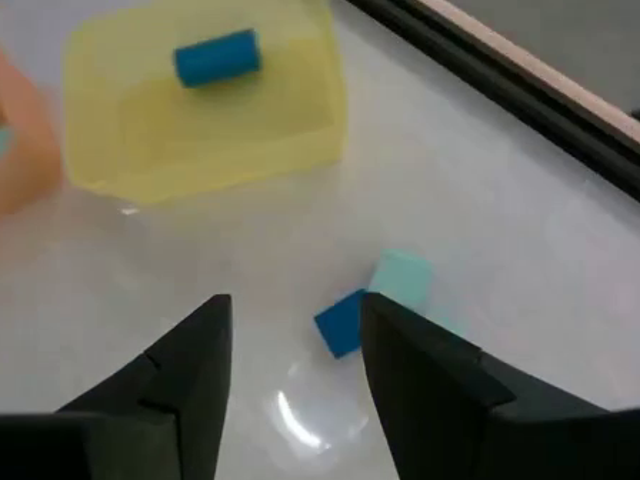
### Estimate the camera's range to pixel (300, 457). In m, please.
0.297 metres.

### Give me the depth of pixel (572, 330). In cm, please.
29.6 centimetres.

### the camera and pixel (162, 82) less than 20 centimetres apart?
No.

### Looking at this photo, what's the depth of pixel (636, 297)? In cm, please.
29.5 centimetres.

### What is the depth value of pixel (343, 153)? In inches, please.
13.3 inches.

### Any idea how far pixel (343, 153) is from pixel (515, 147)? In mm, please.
112 millimetres.

